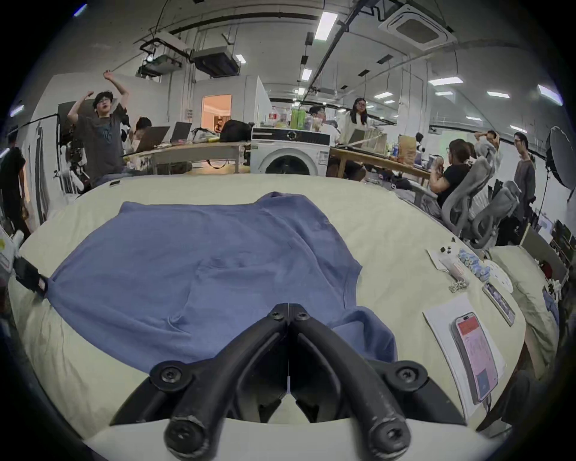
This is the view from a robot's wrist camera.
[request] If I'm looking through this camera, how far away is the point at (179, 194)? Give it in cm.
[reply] approx. 54.6 centimeters
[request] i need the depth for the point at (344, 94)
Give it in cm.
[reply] approx. 613.8 centimeters
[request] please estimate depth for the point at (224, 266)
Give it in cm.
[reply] approx. 25.9 centimeters
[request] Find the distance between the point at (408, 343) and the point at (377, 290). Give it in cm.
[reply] approx. 10.1 centimeters
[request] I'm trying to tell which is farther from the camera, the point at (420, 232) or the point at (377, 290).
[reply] the point at (420, 232)
